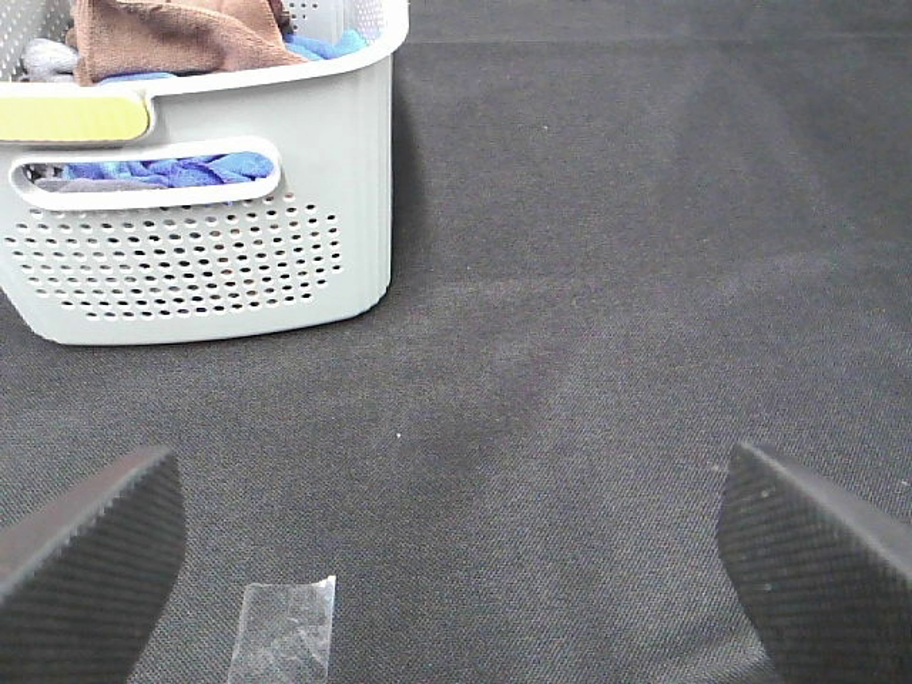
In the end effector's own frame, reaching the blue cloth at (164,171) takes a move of 6.5 in to the left, 0.1 in up and 12.5 in forward.
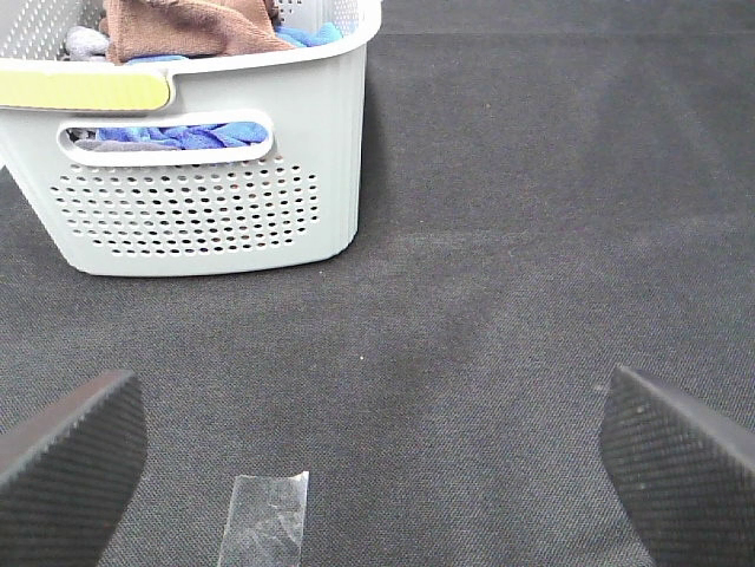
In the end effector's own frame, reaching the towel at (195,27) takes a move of 5.3 in to the left, 3.0 in up and 15.2 in forward.
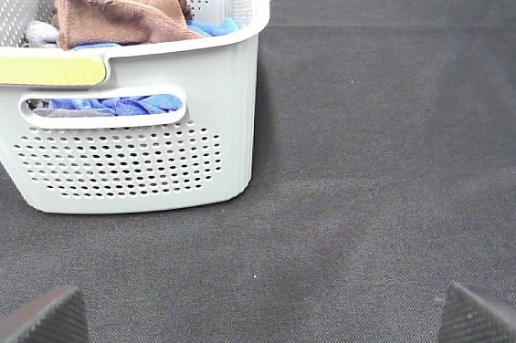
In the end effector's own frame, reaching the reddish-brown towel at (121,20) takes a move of 5.4 in to the left, 3.1 in up and 15.3 in forward.
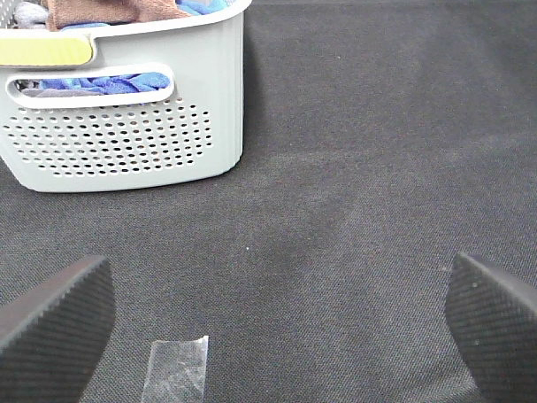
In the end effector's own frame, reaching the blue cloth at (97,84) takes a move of 6.6 in to the left, 0.1 in up and 12.4 in forward.
